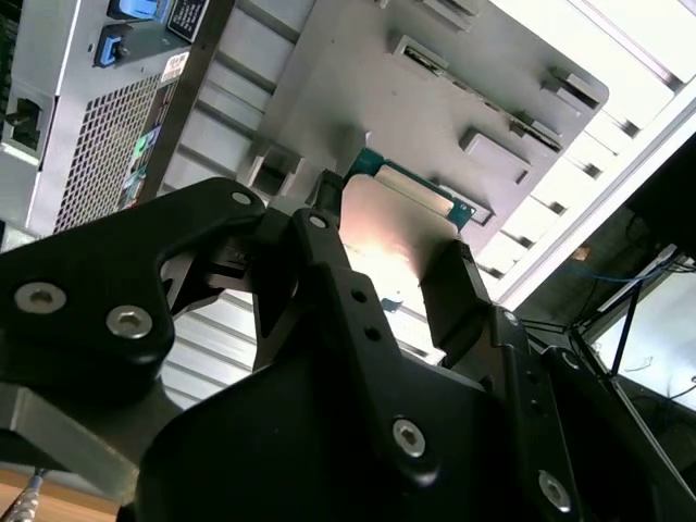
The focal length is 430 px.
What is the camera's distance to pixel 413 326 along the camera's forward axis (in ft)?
1.453

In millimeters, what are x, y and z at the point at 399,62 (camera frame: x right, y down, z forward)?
(38, -140, 306)

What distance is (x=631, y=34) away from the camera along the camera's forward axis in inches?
11.73

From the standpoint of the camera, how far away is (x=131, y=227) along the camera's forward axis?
0.083 m

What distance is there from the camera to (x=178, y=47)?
27.2cm

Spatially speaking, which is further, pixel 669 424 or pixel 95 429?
pixel 669 424

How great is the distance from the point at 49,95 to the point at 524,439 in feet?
0.642

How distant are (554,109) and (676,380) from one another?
5.178 ft

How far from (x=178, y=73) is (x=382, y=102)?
0.476ft

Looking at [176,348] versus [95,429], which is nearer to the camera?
[95,429]

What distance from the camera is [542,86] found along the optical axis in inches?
12.28

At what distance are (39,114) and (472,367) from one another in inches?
7.28

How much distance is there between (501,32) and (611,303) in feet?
3.690

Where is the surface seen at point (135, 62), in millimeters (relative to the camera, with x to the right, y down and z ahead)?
(-108, -100, 218)

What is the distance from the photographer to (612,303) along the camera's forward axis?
46.60 inches

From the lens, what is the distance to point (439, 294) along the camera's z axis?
145 mm

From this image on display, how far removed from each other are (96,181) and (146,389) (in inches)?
8.89

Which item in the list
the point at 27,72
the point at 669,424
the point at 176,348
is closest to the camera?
the point at 27,72

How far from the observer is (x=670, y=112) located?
0.327 m

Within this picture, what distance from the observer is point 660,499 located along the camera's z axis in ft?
0.261

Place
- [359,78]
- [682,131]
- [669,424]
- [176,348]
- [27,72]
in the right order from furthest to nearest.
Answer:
[669,424]
[176,348]
[682,131]
[359,78]
[27,72]

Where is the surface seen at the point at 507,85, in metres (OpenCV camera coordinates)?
(0.117, -0.127, 0.312)

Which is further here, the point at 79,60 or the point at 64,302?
the point at 79,60
